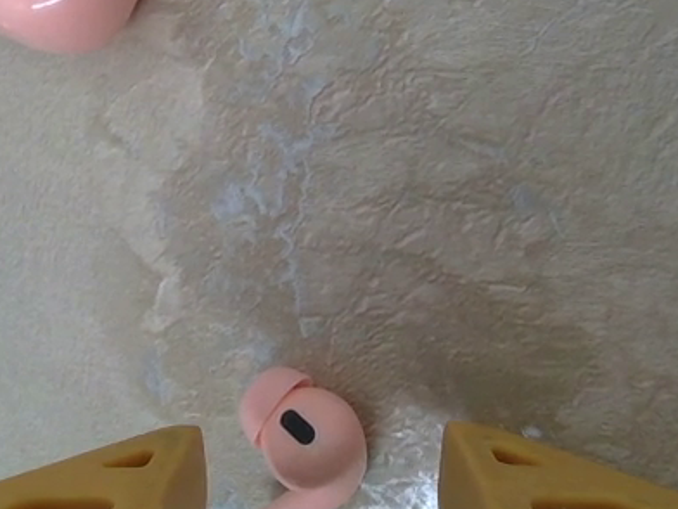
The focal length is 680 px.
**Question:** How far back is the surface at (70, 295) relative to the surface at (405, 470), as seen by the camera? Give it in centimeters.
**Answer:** around 2.9 cm

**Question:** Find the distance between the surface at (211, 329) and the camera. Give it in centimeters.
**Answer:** around 12.2 cm

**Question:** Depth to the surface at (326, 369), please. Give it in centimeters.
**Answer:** around 11.2 cm

